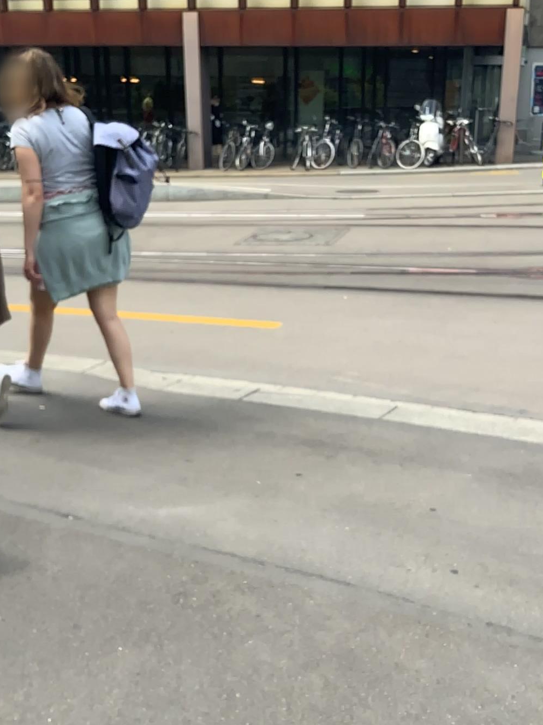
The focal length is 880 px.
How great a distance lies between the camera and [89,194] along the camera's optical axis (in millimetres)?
4120

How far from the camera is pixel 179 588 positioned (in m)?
2.72

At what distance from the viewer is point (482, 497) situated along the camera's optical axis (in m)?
3.30

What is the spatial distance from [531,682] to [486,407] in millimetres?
2211

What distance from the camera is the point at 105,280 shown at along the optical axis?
13.7 feet

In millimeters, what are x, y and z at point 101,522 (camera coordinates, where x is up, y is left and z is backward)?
(-571, 605, -3168)

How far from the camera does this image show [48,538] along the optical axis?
3.05 metres

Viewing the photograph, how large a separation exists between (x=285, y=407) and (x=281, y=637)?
2006 mm

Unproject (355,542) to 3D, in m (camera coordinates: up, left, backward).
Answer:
(-0.61, -0.28, -2.97)

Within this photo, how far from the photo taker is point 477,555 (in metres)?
2.86

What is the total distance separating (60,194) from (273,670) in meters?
2.51

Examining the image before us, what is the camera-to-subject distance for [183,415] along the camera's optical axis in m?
4.30

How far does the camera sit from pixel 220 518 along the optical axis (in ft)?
10.4

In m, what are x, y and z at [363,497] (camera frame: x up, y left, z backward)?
(-0.51, -0.35, -3.33)

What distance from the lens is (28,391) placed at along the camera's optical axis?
4589 mm
